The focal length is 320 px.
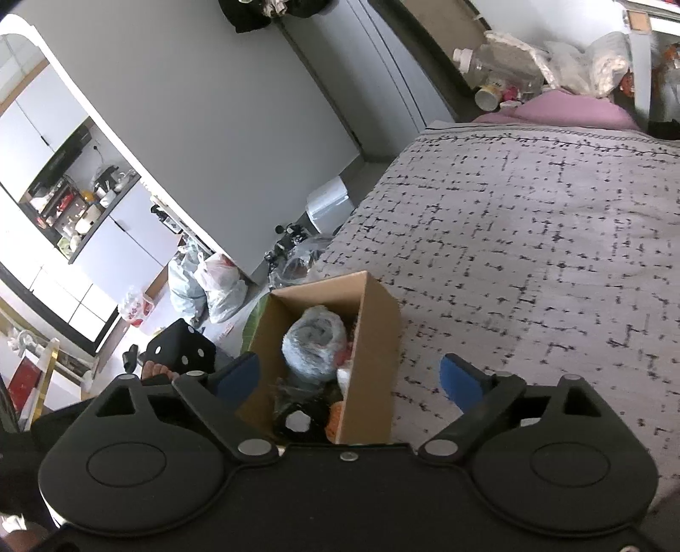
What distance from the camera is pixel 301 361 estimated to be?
330 mm

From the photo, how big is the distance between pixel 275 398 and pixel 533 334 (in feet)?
0.998

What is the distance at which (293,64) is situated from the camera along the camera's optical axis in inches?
49.42

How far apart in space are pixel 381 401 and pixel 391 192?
37.9 centimetres

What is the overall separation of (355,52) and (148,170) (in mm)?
977

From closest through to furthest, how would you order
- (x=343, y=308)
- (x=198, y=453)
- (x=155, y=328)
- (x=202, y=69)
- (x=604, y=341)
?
(x=198, y=453) < (x=604, y=341) < (x=343, y=308) < (x=202, y=69) < (x=155, y=328)

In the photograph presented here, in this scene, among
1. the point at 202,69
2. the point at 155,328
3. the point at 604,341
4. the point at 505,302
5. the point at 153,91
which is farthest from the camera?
the point at 155,328

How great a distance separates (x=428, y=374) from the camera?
0.327 m

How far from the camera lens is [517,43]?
0.465 metres

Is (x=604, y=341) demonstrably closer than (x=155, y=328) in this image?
Yes

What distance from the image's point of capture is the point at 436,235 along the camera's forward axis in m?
0.446

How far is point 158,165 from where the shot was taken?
102.8 cm

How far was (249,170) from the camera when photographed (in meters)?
1.296

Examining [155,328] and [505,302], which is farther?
[155,328]

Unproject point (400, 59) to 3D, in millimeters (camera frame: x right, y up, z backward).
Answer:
(202, 860, -1007)

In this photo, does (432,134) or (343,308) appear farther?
(432,134)

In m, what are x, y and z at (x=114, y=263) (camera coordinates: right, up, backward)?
(-1.764, 0.128, -1.910)

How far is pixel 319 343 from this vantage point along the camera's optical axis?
346 mm

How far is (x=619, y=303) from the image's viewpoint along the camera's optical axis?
23.0cm

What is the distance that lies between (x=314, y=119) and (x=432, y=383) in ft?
4.781

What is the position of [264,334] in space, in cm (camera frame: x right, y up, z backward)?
(-10.5, -6.8, -38.5)

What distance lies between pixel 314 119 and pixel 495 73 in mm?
1028

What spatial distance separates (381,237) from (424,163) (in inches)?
7.24
